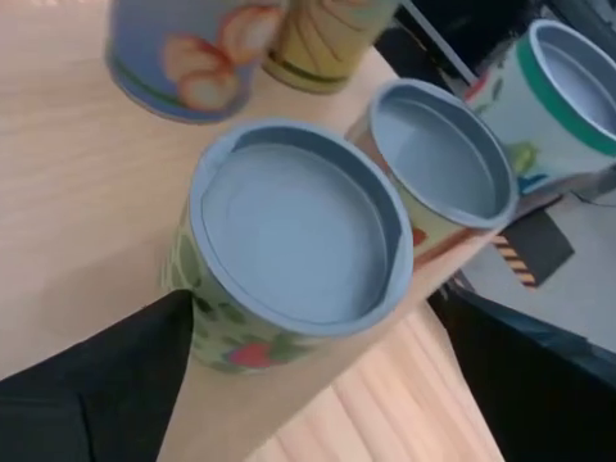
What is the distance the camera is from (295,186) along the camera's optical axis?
11.7 cm

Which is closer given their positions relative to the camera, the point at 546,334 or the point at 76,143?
the point at 546,334

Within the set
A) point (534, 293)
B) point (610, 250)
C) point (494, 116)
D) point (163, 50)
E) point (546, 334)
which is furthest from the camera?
point (610, 250)

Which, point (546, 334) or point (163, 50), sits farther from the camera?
point (163, 50)

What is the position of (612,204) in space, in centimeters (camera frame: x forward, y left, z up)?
(244.6, -172.8, 14.9)

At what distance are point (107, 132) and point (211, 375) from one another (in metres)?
0.10

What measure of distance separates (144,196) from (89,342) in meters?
0.09

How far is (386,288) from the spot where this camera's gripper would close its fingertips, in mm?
16

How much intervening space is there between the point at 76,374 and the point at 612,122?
21.2cm

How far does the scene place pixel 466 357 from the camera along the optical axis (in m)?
0.10

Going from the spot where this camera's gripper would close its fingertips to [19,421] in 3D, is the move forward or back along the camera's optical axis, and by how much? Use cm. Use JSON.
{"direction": "back", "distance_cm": 6.5}

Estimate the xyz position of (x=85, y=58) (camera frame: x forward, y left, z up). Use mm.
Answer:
(175, 97, 75)

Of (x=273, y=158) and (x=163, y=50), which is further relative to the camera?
(x=163, y=50)

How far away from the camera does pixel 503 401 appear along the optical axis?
0.283ft

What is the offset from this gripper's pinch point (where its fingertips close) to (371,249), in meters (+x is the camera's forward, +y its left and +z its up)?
(0.008, -0.013, 0.014)

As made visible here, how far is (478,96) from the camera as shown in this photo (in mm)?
176

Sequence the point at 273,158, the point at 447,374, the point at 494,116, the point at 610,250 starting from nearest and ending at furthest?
the point at 273,158 → the point at 494,116 → the point at 447,374 → the point at 610,250

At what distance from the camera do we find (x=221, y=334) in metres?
0.11

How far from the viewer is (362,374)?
0.33 metres

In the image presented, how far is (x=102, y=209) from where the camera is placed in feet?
0.48

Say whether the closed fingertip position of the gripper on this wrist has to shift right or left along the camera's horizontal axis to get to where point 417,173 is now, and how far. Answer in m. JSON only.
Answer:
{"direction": "right", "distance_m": 0.036}

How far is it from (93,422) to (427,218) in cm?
11.0

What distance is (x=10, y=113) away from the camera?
0.15 meters

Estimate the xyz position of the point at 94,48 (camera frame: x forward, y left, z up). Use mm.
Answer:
(180, 95, 81)

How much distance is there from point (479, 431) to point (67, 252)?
0.35 metres

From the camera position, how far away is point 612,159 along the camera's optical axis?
6.40 inches

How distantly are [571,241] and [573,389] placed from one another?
2.39 m
